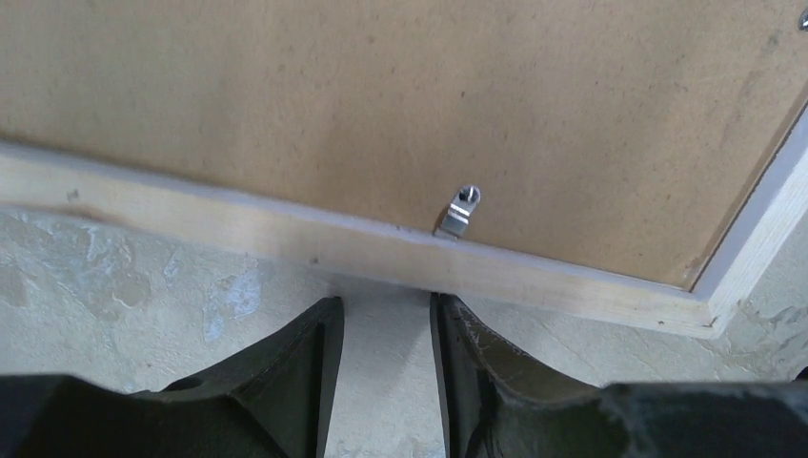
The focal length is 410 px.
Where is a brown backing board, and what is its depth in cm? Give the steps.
Location: (604, 109)
Opposite edges: (40, 143), (776, 143)
Apparent size = 776 - 40 = 736 px
Physical size: about 22.7 cm
Depth = focal length * physical size / apparent size = 410 * 22.7 / 736 = 12.6 cm
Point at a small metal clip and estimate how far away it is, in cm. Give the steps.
Location: (450, 231)
Opposite edges: (445, 238), (473, 185)
Apparent size = sqrt((473 - 445)^2 + (238 - 185)^2) = 60 px
Physical size: about 2.0 cm
Depth = focal length * physical size / apparent size = 410 * 2.0 / 60 = 13.7 cm
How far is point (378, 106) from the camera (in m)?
0.120
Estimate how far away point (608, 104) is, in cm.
12.2
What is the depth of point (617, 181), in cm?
13.5
